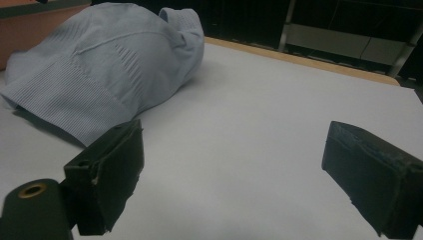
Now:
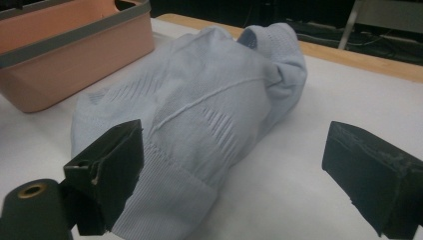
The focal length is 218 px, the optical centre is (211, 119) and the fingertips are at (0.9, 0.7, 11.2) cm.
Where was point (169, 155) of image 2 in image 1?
[87, 72]
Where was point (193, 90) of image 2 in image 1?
[107, 32]
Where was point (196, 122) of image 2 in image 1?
[109, 53]
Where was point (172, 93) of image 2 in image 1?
[92, 33]
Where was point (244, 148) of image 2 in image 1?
[153, 86]
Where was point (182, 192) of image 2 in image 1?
[96, 98]
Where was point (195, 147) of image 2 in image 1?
[108, 69]
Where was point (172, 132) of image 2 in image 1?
[90, 58]
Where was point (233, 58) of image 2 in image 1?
[141, 17]
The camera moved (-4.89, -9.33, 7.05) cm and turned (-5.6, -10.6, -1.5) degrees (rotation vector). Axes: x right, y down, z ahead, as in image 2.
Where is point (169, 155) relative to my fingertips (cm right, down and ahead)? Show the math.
Match in image 1: (87, 72)
Lens distortion: small
Corrected for the turn = (87, 72) rotated by (5.6, 10.6, 1.5) degrees = (135, 51)
Shift in y = 51 - 155 = -104 px
Pixels from centre = 51 - 119 = -68 px
Depth = (focal length · move down - pixels from centre · move ahead) / shift = (218 · (-9.33) - (-68) · 7.05) / (-104) = (-2033.94 - (-479.4)) / (-104) = -1554.54 / (-104) = 14.9 cm
Right of the camera = (x - centre x) · depth / focal length = (169 - 211) · 14.9 / 218 = -2.9 cm
Down from the camera = (y - centre y) · depth / focal length = (155 - 119) · 14.9 / 218 = 2.5 cm
From the fingertips = (right, down, depth) - fingertips = (-2.9, 2.5, 14.9) - (0.9, 0.7, 11.2) = (-3.8, 1.8, 3.7) cm
If I closed now, would that point be between the fingertips? no
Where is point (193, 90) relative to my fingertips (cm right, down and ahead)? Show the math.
Match in image 1: (107, 32)
Lens distortion: small
Corrected for the turn = (107, 32) rotated by (5.6, 10.6, 1.5) degrees = (152, 11)
Shift in y = 11 - 90 = -79 px
Pixels from centre = 11 - 119 = -108 px
Depth = (focal length · move down - pixels from centre · move ahead) / shift = (218 · (-9.33) - (-108) · 7.05) / (-79) = (-2033.94 - (-761.4)) / (-79) = -1272.54 / (-79) = 16.1 cm
Right of the camera = (x - centre x) · depth / focal length = (193 - 211) · 16.1 / 218 = -1.3 cm
Down from the camera = (y - centre y) · depth / focal length = (90 - 119) · 16.1 / 218 = -2.1 cm
From the fingertips = (right, down, depth) - fingertips = (-1.3, -2.1, 16.1) - (0.9, 0.7, 11.2) = (-2.2, -2.8, 4.9) cm
If I closed now, would that point be between the fingertips? no
